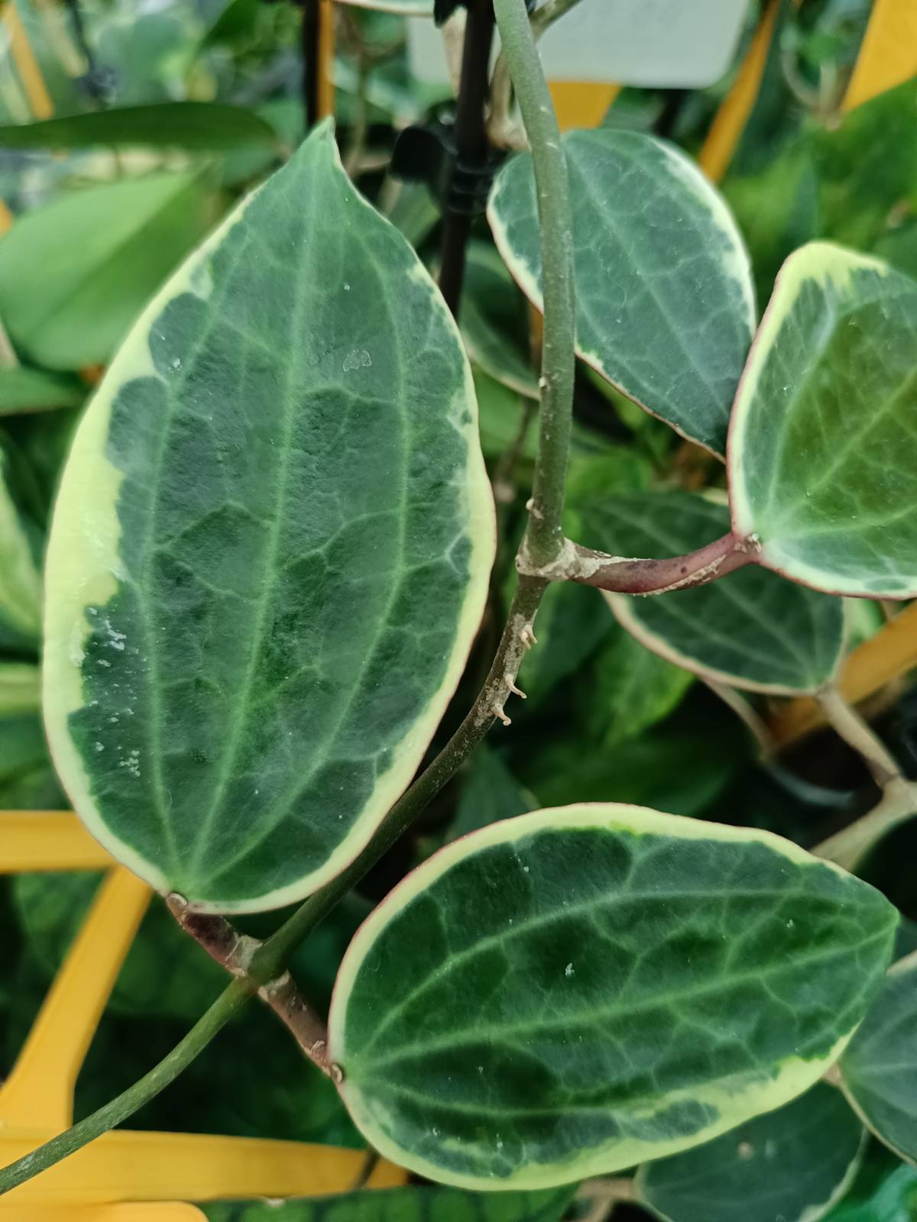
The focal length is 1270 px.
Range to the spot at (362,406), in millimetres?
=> I'd estimate 153 mm.
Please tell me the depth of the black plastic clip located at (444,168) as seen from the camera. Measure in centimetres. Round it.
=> The camera is 22 cm from the black plastic clip located at (444,168).
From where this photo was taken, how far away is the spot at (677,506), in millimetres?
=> About 247 mm from the camera.
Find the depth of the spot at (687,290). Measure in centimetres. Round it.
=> Maybe 19 cm.
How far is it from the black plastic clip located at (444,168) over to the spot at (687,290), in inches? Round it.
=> The distance is about 2 in.
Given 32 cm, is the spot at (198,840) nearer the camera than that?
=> yes
